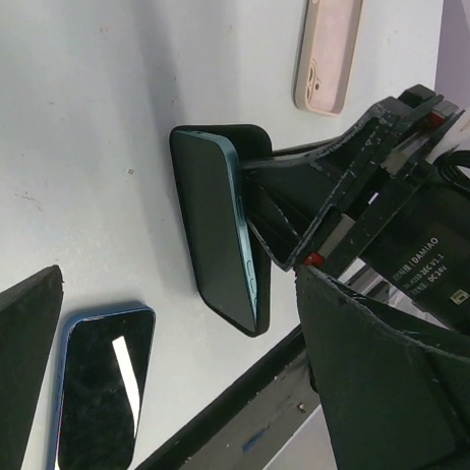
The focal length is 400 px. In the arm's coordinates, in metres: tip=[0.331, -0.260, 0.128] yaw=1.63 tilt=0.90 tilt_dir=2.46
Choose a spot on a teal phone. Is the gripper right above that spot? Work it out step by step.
Teal phone: pixel (212, 221)
Going straight down, the gripper lands at: (51, 219)
Gap right in the image ≈ 0.099 m
Gap up in the image ≈ -0.011 m
Image right, in the arm's axes = (cos(yaw), sin(yaw)) = (cos(1.63), sin(1.63)) = (-0.059, 0.998)
Image up, in the arm's axes = (-sin(yaw), cos(yaw)) = (-0.998, -0.059)
Move = gap right × image right + gap up × image up = 0.099 × (-0.059, 0.998) + (-0.011) × (-0.998, -0.059) = (0.005, 0.099) m
New position = tip + move = (0.331, -0.260) + (0.005, 0.099) = (0.336, -0.161) m
Distance to move = √(0.005² + 0.099²) = 0.099 m
Lined up (within 0.02 m)? 0.099 ≥ 0.02, so no
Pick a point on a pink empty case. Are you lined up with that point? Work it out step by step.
Pink empty case: pixel (330, 43)
Going straight down, the gripper lands at: (51, 219)
Gap right in the image ≈ 0.282 m
Gap up in the image ≈ 0.127 m
Image right, in the arm's axes = (cos(yaw), sin(yaw)) = (cos(1.63), sin(1.63)) = (-0.059, 0.998)
Image up, in the arm's axes = (-sin(yaw), cos(yaw)) = (-0.998, -0.059)
Move = gap right × image right + gap up × image up = 0.282 × (-0.059, 0.998) + 0.127 × (-0.998, -0.059) = (-0.143, 0.274) m
New position = tip + move = (0.331, -0.260) + (-0.143, 0.274) = (0.188, 0.014) m
Distance to move = √((-0.143)² + 0.274²) = 0.309 m
Lined up (within 0.02 m)? 0.309 ≥ 0.02, so no
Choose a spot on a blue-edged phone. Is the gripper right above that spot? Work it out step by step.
Blue-edged phone: pixel (98, 389)
Going straight down, the gripper lands at: (51, 219)
Gap right in the image ≈ 0.020 m
Gap up in the image ≈ -0.126 m
Image right, in the arm's axes = (cos(yaw), sin(yaw)) = (cos(1.63), sin(1.63)) = (-0.059, 0.998)
Image up, in the arm's axes = (-sin(yaw), cos(yaw)) = (-0.998, -0.059)
Move = gap right × image right + gap up × image up = 0.020 × (-0.059, 0.998) + (-0.126) × (-0.998, -0.059) = (0.125, 0.027) m
New position = tip + move = (0.331, -0.260) + (0.125, 0.027) = (0.456, -0.233) m
Distance to move = √(0.125² + 0.027²) = 0.128 m
Lined up (within 0.02 m)? 0.128 ≥ 0.02, so no
